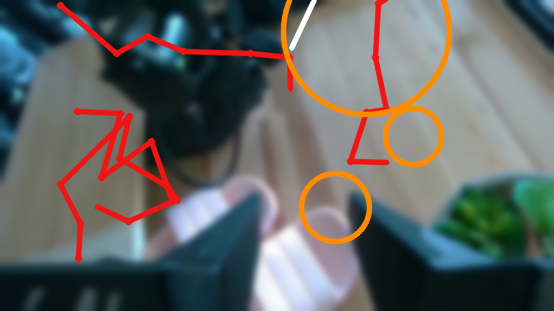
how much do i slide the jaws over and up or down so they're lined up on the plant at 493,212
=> Right: 13.5 cm, down: 4.8 cm.
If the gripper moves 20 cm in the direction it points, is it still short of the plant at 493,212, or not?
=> Nope.
